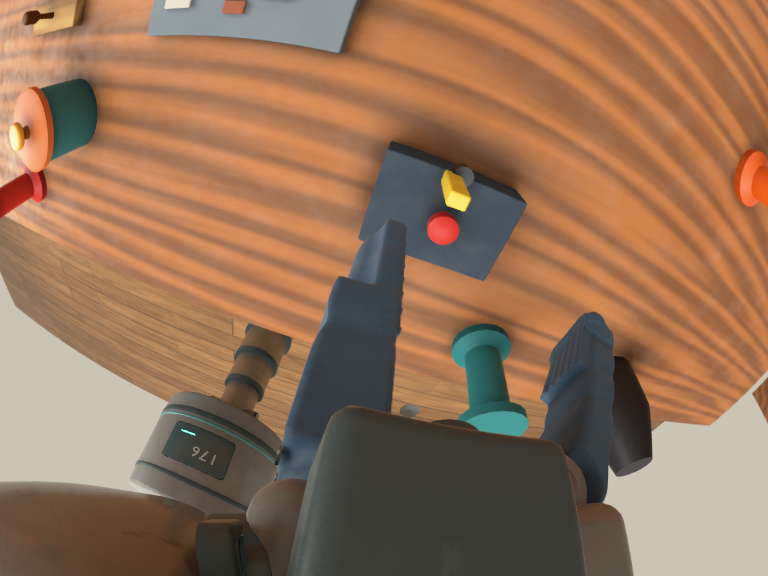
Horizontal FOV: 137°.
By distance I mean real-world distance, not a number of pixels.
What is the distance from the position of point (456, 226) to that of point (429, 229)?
2.2 cm

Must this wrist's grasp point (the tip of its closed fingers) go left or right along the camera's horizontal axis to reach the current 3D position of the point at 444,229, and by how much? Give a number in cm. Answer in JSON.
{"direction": "right", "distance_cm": 4.2}

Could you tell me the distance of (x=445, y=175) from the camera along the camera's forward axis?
0.781ft

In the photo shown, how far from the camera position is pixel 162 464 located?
18.54 inches

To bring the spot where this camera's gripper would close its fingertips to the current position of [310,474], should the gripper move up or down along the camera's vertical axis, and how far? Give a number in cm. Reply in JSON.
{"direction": "down", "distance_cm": 4.0}

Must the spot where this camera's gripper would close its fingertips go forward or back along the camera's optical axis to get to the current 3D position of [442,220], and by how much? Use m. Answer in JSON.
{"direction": "forward", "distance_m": 0.101}

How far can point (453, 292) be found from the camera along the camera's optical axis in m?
0.368

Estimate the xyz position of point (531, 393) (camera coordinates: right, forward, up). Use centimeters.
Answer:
(24.2, 47.1, -17.3)

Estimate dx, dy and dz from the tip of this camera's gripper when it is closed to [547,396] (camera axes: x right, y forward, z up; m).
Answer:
(0.063, -0.031, -0.062)

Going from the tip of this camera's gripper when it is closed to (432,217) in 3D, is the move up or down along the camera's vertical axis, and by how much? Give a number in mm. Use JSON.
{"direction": "up", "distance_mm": 42}

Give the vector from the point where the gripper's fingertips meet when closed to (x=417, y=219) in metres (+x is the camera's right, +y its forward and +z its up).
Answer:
(0.023, 0.126, 0.044)

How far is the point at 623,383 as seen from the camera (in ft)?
1.202

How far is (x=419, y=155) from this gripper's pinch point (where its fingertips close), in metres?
0.144

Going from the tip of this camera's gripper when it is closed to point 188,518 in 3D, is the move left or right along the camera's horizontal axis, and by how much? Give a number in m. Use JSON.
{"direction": "left", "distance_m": 0.042}

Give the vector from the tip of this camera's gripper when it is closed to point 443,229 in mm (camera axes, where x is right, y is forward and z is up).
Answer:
(42, 105, 31)

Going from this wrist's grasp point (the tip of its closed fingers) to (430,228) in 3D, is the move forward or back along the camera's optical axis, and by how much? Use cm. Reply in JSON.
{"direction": "forward", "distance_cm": 10.7}

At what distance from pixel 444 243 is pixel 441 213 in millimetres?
25

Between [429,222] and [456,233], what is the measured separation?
24mm

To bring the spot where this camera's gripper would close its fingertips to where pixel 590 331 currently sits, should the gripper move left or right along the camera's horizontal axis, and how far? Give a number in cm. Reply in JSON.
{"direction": "right", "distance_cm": 8.7}

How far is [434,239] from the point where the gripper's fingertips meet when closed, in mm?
120
